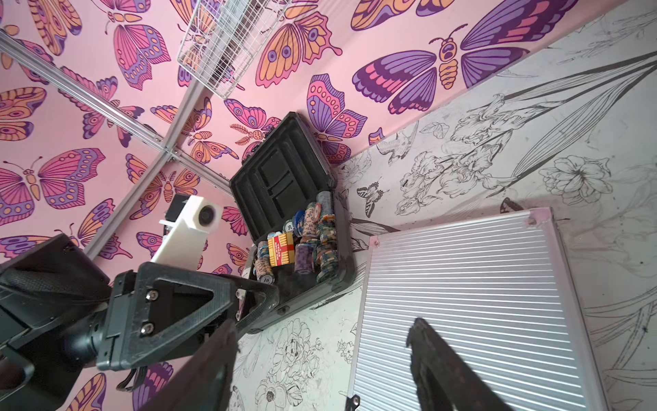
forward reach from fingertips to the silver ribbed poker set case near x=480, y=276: 13.0cm
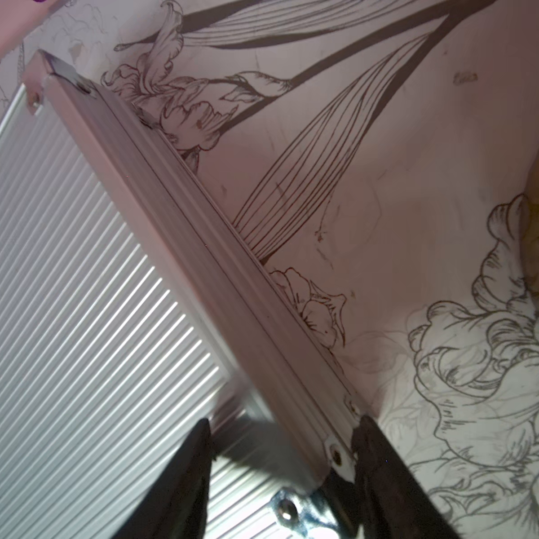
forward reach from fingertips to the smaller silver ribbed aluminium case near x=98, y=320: 3.1cm
